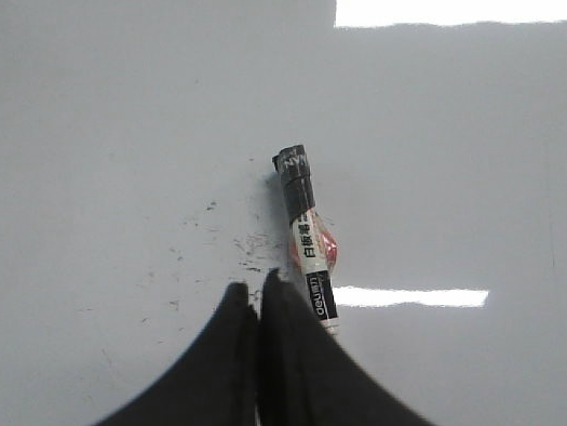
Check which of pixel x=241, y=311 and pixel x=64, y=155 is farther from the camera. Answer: pixel x=64, y=155
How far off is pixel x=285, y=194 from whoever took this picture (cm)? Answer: 32.7
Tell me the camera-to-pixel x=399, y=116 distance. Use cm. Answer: 36.6
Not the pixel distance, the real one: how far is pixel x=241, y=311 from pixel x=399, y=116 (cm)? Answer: 28.6
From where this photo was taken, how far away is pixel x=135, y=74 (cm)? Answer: 36.6
